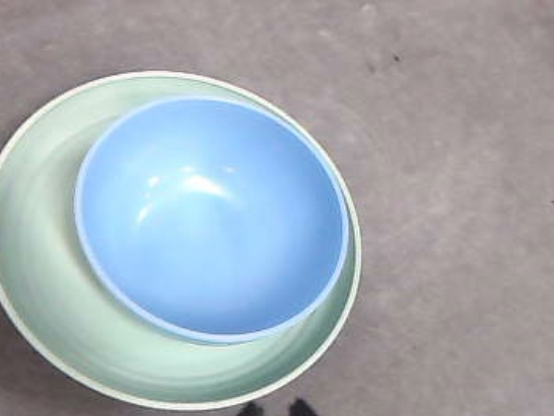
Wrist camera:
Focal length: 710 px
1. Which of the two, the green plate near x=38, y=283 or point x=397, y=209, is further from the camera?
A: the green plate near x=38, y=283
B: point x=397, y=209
B: point x=397, y=209
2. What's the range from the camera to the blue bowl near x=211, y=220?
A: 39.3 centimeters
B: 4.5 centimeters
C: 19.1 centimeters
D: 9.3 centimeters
A: 39.3 centimeters
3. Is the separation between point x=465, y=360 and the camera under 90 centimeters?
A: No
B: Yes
B: Yes
